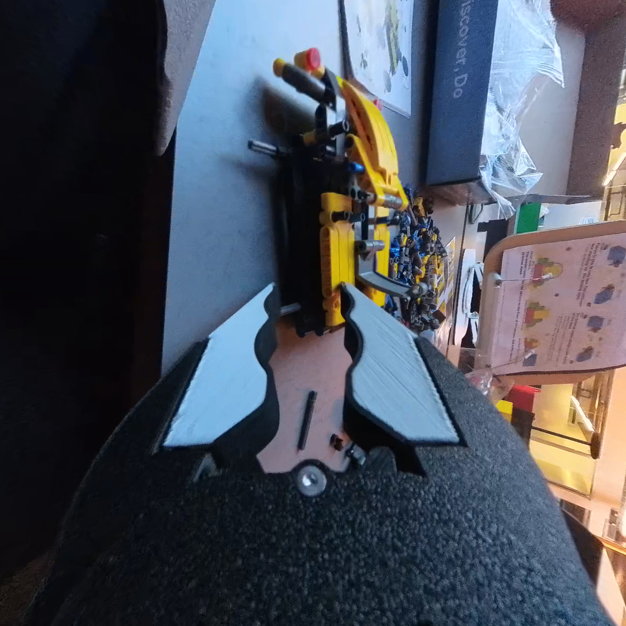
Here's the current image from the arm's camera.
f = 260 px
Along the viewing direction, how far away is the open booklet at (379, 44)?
211 millimetres

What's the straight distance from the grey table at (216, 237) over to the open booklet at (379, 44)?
223 millimetres

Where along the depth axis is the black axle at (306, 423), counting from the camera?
191 millimetres

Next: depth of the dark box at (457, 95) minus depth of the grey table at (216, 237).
154 millimetres

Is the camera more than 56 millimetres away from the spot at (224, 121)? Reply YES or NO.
YES

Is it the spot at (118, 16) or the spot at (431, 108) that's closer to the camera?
the spot at (118, 16)

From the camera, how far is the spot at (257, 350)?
92 millimetres

